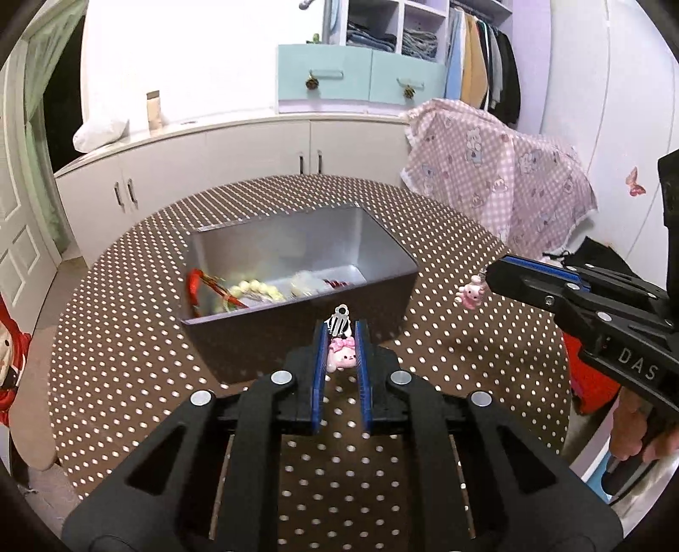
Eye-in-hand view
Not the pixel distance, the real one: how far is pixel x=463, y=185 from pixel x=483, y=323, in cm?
approx 75.3cm
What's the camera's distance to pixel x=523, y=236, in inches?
Somewhere near 31.4in.
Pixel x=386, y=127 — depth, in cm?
It's 91.3cm away.
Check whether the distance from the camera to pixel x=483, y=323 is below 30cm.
Yep.
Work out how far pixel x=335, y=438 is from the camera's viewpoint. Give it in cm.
It's about 12.9cm away.
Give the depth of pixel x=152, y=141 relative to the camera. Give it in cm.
Depth: 67.3cm.
